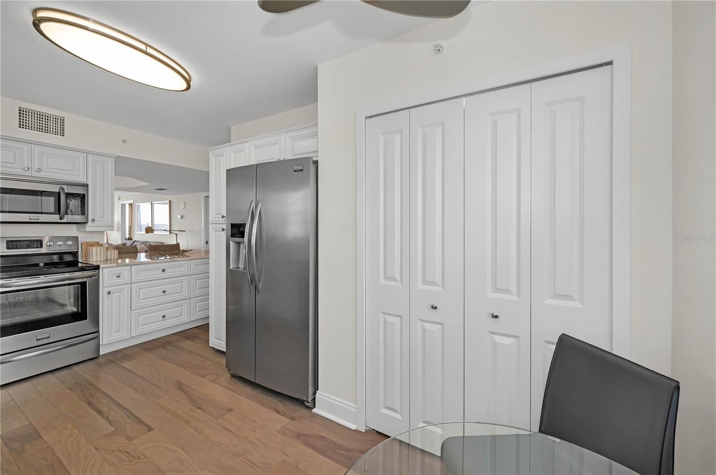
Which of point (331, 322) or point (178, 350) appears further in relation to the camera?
point (178, 350)

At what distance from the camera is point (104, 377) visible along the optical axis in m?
2.81

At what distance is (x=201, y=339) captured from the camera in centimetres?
385

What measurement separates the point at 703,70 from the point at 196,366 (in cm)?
389

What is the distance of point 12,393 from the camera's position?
8.37ft

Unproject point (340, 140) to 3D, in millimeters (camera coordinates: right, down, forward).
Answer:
(-127, -697, 2238)

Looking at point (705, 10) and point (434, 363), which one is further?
point (434, 363)

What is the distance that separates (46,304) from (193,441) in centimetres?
226

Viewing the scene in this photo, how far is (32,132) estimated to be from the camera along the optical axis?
3.10 meters

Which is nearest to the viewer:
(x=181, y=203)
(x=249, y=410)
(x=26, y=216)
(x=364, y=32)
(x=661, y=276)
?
(x=661, y=276)

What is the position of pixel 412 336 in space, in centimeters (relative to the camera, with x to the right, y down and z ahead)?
(34, 61, 193)

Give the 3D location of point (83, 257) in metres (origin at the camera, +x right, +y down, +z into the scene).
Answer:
(-3.14, 0.23, 3.56)

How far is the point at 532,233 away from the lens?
1572mm

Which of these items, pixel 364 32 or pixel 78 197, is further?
pixel 78 197

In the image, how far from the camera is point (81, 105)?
3119 mm

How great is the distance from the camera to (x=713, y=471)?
1.00 metres

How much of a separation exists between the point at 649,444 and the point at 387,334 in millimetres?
1340

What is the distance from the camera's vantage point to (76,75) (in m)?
2.52

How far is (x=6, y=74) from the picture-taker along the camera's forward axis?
248cm

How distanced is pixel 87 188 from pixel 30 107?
87 cm

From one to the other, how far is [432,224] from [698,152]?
109 cm

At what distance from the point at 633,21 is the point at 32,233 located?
508cm

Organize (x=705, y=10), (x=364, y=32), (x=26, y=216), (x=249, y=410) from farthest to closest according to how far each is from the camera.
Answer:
1. (x=26, y=216)
2. (x=249, y=410)
3. (x=364, y=32)
4. (x=705, y=10)
